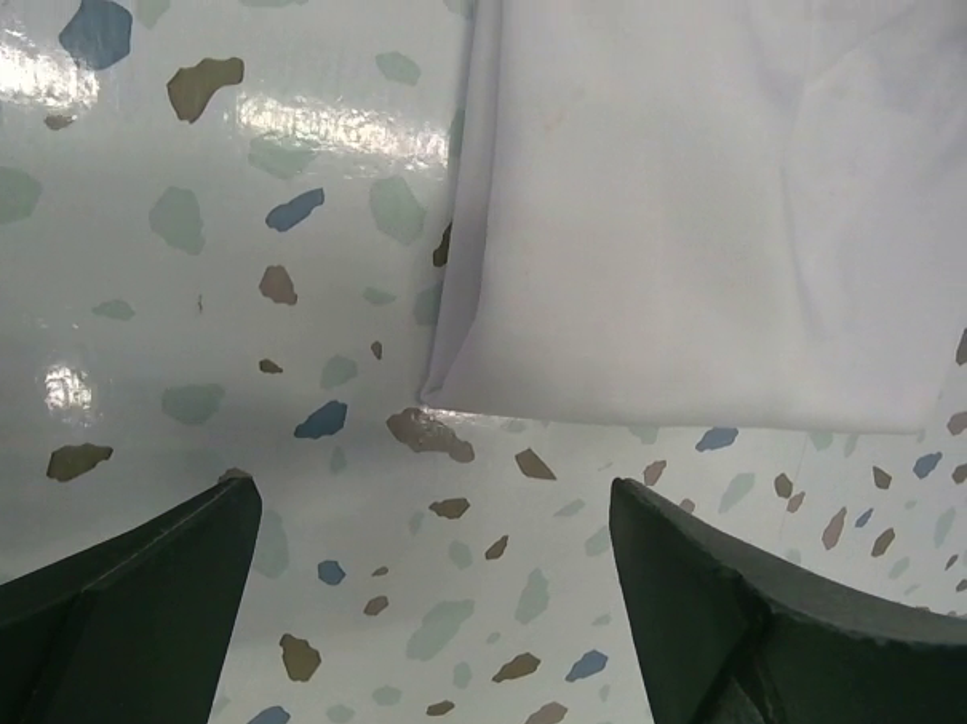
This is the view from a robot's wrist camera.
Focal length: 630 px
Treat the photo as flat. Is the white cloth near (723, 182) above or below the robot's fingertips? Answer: above
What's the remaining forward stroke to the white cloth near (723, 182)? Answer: around 10.5cm
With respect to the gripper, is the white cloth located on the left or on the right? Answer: right
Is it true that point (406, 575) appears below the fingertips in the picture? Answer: yes
